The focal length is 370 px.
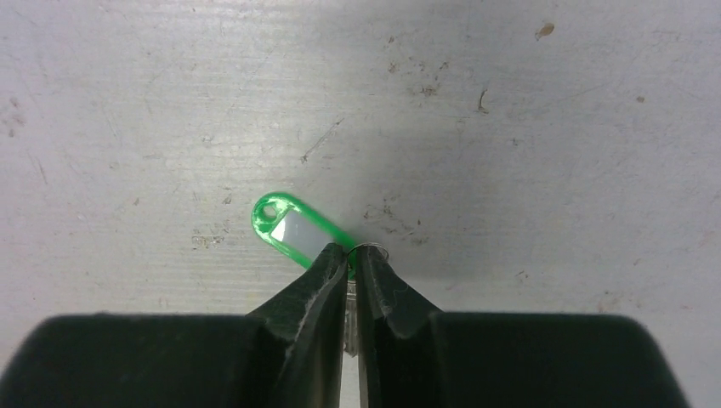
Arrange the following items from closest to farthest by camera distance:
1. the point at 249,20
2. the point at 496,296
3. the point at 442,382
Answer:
the point at 442,382 → the point at 249,20 → the point at 496,296

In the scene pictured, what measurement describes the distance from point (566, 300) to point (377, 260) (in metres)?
0.102

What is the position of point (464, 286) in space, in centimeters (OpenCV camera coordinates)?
(4.7, 3.6, 16.2)

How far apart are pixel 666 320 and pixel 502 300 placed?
0.078 metres

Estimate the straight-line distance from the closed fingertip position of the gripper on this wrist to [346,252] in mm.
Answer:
4

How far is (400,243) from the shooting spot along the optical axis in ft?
0.500

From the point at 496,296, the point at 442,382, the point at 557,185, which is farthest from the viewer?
the point at 496,296

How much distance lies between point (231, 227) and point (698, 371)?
9.28 inches

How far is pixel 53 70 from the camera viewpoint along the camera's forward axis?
0.409 ft

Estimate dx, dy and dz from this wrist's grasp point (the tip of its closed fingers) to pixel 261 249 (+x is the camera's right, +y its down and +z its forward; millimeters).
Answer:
(-37, 1, 5)

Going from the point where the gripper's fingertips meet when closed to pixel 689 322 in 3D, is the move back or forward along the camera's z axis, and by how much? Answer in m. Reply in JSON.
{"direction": "forward", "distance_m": 0.020}

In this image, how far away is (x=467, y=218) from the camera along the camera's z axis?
0.147 meters

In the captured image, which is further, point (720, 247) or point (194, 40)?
point (720, 247)

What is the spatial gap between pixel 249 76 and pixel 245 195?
0.147ft

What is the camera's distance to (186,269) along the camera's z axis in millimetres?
160

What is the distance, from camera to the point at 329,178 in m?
0.141

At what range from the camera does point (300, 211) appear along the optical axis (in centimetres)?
14.6

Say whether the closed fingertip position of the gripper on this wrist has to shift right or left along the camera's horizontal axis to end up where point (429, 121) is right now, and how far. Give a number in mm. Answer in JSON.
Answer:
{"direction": "right", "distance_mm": 28}

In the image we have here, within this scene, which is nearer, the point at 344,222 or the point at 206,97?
the point at 206,97

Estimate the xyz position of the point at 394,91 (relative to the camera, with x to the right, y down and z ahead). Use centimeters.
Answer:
(1.2, -3.8, 12.6)

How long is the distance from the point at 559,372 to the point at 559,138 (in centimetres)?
12.2

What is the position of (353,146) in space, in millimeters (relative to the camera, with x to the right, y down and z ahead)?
(-2, -21, 135)

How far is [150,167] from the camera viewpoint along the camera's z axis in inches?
5.49

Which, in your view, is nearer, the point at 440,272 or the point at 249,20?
the point at 249,20

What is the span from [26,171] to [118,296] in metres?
0.063

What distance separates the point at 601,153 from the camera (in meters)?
0.135

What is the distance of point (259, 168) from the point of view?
13.9 cm
